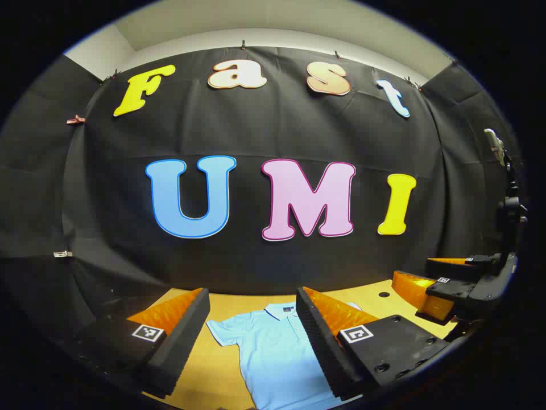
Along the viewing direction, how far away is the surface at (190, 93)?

56.5 centimetres

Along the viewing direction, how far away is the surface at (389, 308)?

49.2 centimetres

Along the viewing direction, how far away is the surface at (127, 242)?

55.7 centimetres

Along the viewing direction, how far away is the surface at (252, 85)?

61.0 centimetres

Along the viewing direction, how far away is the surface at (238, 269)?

65.4 centimetres

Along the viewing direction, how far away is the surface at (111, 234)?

53.6 centimetres

